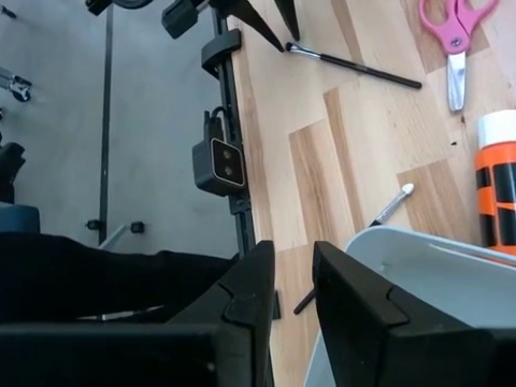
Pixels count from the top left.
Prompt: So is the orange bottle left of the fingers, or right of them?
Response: Right

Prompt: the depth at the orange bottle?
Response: 21.0 cm

